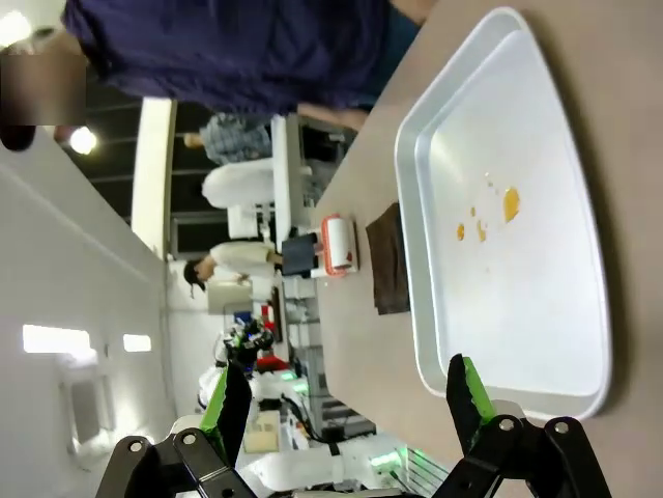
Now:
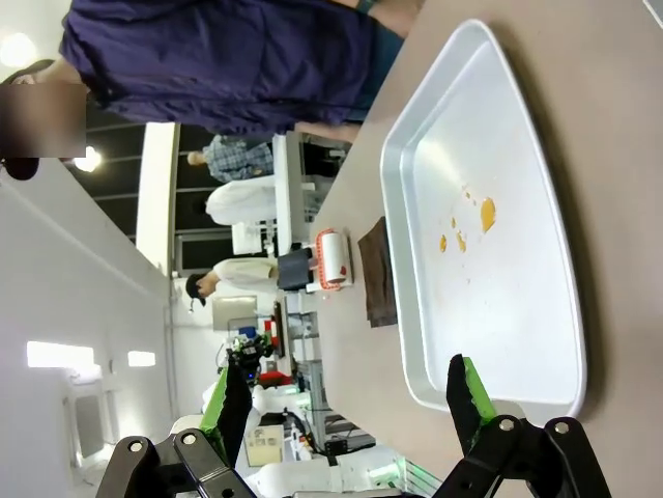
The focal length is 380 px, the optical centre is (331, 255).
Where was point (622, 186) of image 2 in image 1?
[653, 183]
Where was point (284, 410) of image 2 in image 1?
[281, 396]
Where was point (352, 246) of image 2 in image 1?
[359, 232]
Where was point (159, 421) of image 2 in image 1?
[154, 406]
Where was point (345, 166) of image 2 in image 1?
[351, 150]
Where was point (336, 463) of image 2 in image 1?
[338, 452]
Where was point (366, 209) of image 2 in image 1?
[373, 194]
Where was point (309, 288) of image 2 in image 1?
[313, 274]
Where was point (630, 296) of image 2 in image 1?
[658, 291]
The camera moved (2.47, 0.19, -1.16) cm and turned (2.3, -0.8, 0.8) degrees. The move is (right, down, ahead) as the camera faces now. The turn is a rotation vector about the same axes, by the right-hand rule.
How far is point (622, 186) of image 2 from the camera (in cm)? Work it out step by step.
In image 1: (653, 183)
Lens distortion: too large to triangulate
Estimated depth ≈ 18.6 cm
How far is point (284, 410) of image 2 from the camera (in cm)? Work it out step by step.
In image 1: (281, 396)
Lens distortion: too large to triangulate
Estimated depth ≈ 235.9 cm
